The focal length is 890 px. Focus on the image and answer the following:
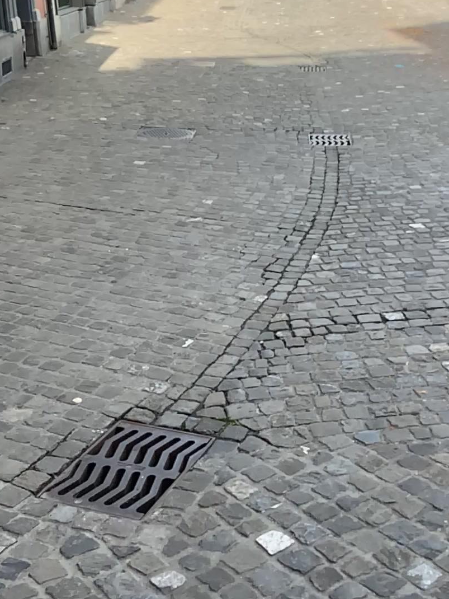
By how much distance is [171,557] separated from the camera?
245 cm

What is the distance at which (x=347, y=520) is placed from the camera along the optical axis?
256 cm

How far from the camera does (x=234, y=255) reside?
15.8 feet

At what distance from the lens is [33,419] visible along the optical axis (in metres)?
3.21

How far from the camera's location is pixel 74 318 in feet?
13.4

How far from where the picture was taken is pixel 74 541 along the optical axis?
2533 mm

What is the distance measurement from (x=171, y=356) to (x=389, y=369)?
2.96 ft

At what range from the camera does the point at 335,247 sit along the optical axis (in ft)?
16.0

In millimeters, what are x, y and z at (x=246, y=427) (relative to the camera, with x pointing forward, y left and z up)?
(3131, -79, -455)

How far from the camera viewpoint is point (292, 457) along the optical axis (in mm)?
2920

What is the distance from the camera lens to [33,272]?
461 centimetres

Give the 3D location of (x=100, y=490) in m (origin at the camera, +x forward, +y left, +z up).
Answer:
(2.79, 0.39, -0.60)

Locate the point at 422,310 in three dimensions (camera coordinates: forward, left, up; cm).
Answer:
(405, -91, -5)
